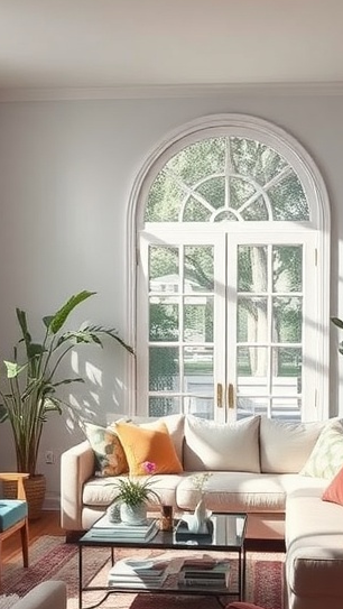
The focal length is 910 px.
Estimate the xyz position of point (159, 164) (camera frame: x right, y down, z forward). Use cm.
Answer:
(-9, -108, 721)

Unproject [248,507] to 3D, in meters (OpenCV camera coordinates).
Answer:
(0.49, 1.30, 5.75)

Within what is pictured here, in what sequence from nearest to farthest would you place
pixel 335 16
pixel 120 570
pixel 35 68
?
pixel 120 570, pixel 335 16, pixel 35 68

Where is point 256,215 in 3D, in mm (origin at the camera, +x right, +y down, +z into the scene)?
(657, -681, 7173)

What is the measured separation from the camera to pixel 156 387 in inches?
283

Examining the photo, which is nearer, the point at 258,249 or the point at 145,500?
the point at 145,500

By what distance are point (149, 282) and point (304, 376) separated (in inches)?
55.7

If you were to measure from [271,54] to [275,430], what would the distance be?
258cm

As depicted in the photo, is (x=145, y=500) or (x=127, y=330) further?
(x=127, y=330)

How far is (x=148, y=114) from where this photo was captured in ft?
23.8

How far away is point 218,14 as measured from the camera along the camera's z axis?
5610 millimetres

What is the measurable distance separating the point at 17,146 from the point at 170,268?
61.2 inches

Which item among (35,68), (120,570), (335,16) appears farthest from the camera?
(35,68)

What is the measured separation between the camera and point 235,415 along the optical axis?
7.07 metres

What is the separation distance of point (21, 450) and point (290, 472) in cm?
199

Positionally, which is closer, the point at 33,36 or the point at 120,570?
the point at 120,570

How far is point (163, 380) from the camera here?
23.6ft

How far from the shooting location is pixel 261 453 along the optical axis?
640 cm

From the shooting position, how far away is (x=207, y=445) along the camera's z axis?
639 cm

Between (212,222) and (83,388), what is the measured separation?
1.64 meters

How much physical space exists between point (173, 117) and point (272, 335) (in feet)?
6.10

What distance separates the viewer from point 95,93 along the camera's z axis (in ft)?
23.8

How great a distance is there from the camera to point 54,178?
24.0 feet
